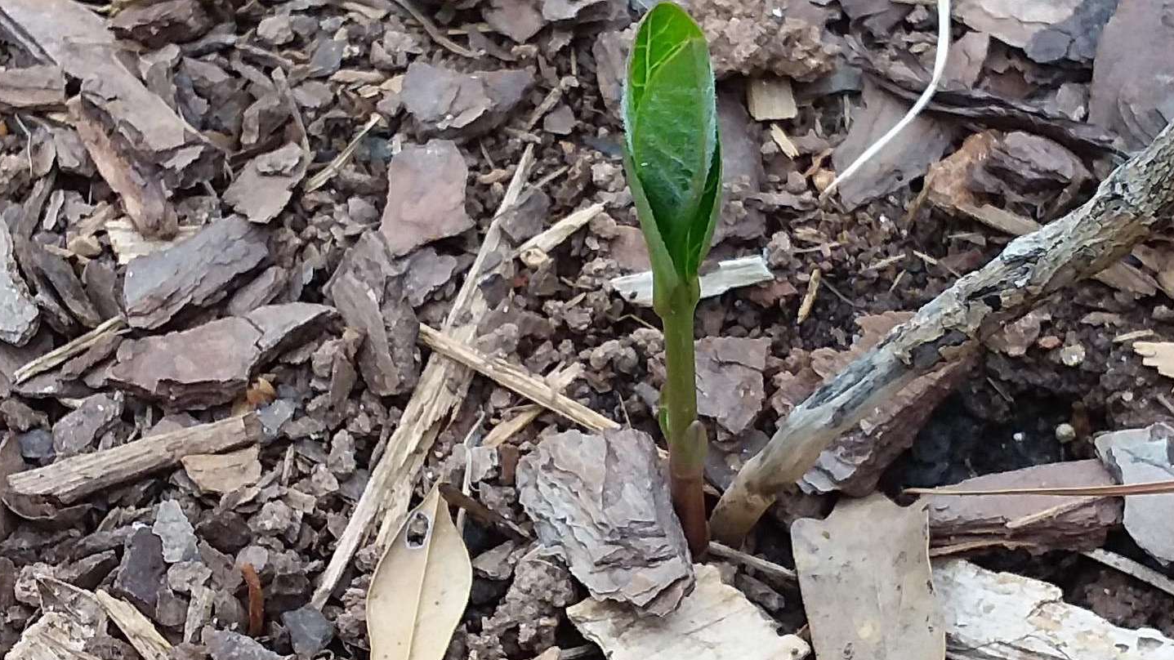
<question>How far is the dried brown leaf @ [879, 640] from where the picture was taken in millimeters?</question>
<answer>309</answer>
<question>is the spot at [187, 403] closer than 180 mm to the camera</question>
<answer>no</answer>
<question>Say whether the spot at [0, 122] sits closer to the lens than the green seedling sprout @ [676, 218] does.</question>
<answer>no</answer>
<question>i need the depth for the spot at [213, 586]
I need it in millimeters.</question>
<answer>316</answer>
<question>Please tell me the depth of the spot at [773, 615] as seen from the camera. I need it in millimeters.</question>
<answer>321</answer>
